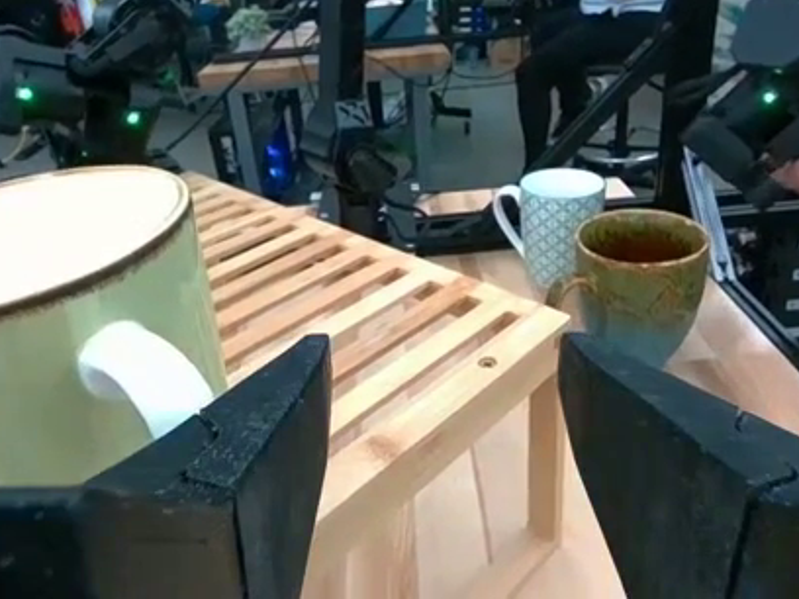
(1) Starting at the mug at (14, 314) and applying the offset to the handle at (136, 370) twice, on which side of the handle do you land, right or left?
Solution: right
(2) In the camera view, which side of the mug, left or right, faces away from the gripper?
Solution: left
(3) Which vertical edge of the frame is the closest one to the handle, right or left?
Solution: left
